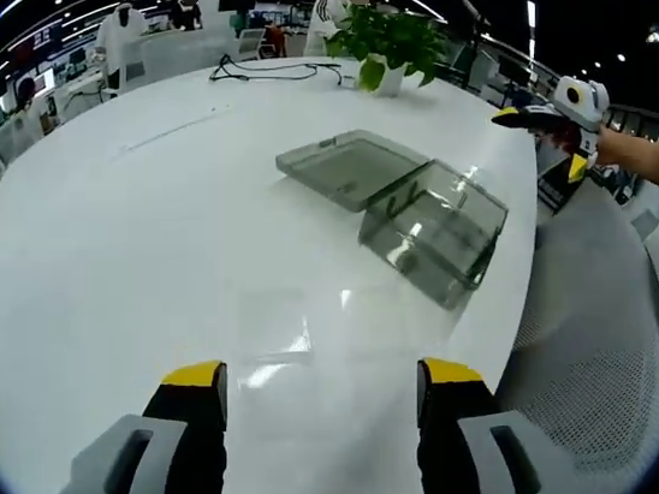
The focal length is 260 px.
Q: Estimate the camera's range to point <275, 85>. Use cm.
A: It's 56.5 cm away.
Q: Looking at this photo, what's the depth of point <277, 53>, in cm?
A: About 306.0 cm from the camera.
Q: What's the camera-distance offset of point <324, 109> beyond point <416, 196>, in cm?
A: 16.7 cm more distance.
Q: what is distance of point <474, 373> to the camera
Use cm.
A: The depth is 8.5 cm.
